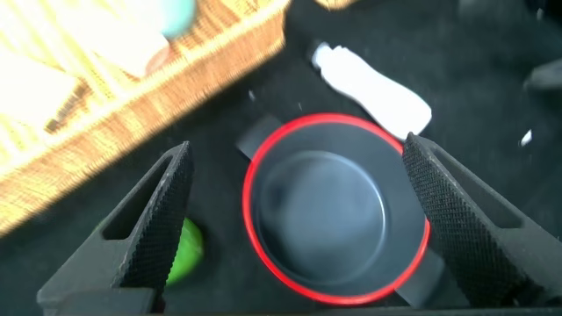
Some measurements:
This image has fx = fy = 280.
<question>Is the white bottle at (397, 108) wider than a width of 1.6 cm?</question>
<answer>yes</answer>
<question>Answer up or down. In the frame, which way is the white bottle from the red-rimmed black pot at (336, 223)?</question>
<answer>up</answer>
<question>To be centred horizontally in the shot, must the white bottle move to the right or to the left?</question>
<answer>left</answer>
